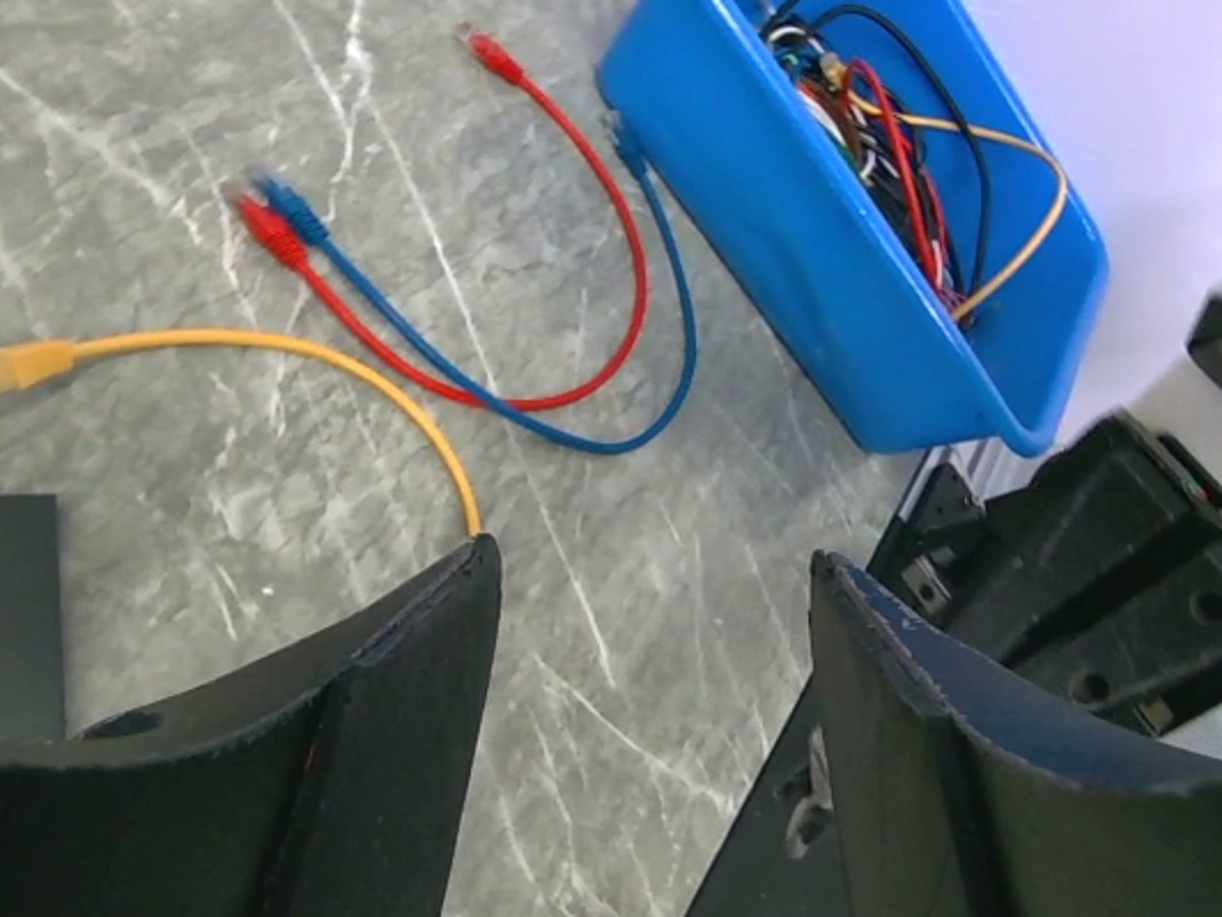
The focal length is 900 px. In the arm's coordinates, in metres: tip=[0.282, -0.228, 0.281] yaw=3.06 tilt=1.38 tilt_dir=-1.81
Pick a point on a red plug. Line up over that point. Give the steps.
Red plug: at (265, 224)
Going straight down, the gripper lands at: (229, 733)
Gap right in the picture ≈ -0.036 m, ignoring height (the point only appears right of the landing spot because of the viewpoint)
Gap up in the picture ≈ 0.215 m
Picture right, in the arm's axes = (cos(yaw), sin(yaw)) = (cos(3.06), sin(3.06)) = (-0.997, 0.082)
Picture up, in the arm's axes = (-sin(yaw), cos(yaw)) = (-0.082, -0.997)
Move = gap right · picture right + gap up · picture up = -0.036 · (-0.997, 0.082) + 0.215 · (-0.082, -0.997) = (0.018, -0.217) m
New position = tip + move = (0.282, -0.228) + (0.018, -0.217) = (0.300, -0.445) m
Length of the move = √(0.018² + (-0.217)²) = 0.218 m
Lined up to begin with (within 0.02 m)? 0.218 ≥ 0.02, so no
